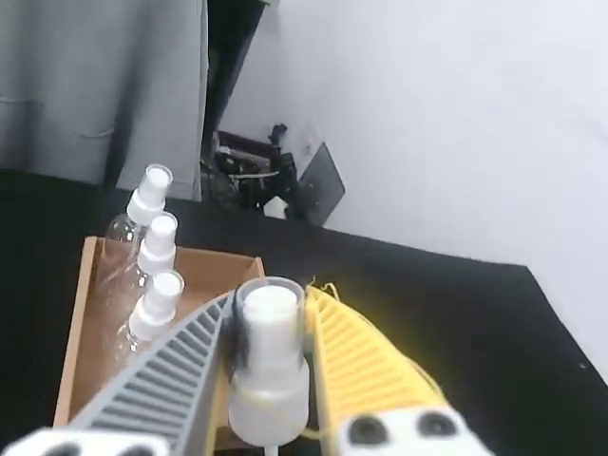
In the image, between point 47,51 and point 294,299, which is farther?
point 47,51

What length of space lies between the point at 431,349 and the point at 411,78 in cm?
78.1

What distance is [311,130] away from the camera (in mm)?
1544

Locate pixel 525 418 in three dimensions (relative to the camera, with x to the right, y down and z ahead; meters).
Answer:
(0.263, 0.223, 0.490)

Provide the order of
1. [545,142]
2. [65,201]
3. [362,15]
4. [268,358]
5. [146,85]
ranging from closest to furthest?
[268,358], [65,201], [146,85], [545,142], [362,15]

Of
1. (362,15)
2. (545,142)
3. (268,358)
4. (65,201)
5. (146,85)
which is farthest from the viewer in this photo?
(362,15)

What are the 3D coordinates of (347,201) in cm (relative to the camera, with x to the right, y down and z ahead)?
(16.2, -6.1, 130.3)

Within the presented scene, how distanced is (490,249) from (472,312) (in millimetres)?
286

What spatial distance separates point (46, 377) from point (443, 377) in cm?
38.8

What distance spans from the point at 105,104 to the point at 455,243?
0.708 meters

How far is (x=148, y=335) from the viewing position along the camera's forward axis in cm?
25.0

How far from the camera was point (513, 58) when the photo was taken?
0.829 meters

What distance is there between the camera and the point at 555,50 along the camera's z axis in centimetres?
75.5

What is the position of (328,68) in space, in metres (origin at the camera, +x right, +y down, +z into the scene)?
(0.116, -0.516, 1.459)

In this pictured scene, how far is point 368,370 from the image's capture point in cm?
9.7

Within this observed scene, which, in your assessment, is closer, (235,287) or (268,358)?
(268,358)

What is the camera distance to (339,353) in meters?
0.104

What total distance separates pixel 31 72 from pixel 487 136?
785 millimetres

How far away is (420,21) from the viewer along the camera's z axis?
1.073 m

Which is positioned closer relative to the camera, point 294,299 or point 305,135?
point 294,299

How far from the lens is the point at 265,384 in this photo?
0.124m

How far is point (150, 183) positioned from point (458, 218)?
0.768 meters

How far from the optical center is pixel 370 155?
1.216 m
